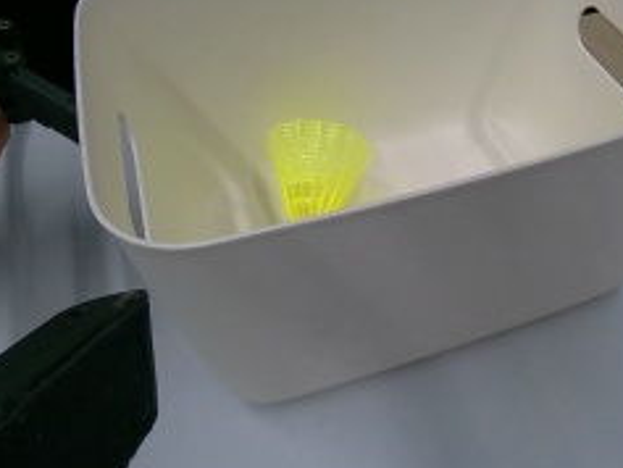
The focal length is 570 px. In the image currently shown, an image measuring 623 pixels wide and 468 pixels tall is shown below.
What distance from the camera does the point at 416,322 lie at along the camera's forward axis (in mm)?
255

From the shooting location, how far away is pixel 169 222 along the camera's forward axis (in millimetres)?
303

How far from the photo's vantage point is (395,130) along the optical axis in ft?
1.294

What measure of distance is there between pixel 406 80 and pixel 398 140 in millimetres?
42

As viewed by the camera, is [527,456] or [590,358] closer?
[527,456]

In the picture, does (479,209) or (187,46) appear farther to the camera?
(187,46)

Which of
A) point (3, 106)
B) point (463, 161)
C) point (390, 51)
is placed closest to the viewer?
point (3, 106)

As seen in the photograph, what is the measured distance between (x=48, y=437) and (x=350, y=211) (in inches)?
4.85

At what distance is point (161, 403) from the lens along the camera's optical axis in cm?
30.4

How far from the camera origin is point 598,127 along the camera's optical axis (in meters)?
0.315

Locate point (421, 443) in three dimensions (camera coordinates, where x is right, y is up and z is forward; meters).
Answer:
(0.055, -0.104, 0.274)

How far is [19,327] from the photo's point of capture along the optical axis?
0.344 meters

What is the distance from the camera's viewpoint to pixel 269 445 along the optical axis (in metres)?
0.283

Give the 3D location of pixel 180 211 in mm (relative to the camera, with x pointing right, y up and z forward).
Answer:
(-72, 12, 328)

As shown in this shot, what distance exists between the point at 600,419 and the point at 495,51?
236mm

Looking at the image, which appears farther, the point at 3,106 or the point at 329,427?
the point at 3,106

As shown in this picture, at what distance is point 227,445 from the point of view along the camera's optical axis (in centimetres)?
28.6

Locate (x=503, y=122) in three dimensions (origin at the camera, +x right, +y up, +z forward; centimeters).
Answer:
(13.5, 7.8, 39.3)

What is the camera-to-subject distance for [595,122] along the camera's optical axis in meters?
0.317

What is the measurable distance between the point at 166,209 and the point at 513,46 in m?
0.238

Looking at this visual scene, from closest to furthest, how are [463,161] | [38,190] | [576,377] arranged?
[576,377] → [463,161] → [38,190]

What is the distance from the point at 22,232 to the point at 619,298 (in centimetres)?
37.2

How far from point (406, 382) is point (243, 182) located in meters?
0.170
